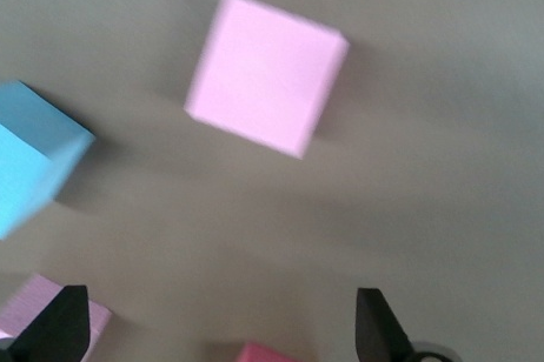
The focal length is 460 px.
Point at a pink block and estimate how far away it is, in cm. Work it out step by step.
Pixel: (269, 65)
Opposite edges: (243, 135), (287, 13)
Apparent size = sqrt((287 - 243)**2 + (135 - 13)**2) = 130 px
Actual size ~ 6.3 cm
Distance = focal length * actual size / apparent size = 460 * 6.3 / 130 = 22.3 cm
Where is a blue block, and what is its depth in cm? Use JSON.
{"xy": [0, 151], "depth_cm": 24.2}
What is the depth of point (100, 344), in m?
0.341
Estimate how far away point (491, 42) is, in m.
0.269
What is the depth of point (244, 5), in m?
0.216
